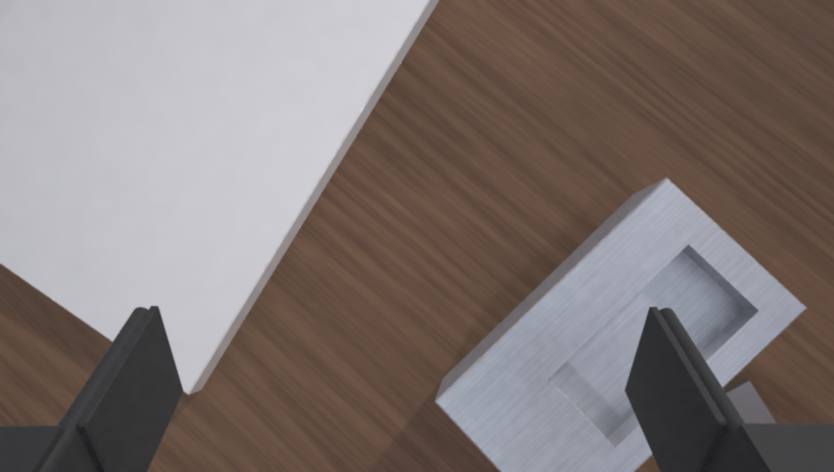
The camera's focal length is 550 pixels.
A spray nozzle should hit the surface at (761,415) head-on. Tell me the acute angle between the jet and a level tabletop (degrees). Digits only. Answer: 90
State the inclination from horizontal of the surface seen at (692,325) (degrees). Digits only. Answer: 0
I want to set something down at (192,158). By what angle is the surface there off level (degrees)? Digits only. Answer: 0
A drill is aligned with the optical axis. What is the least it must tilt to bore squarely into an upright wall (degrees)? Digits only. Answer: 83
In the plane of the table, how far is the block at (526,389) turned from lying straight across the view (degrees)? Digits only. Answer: 44
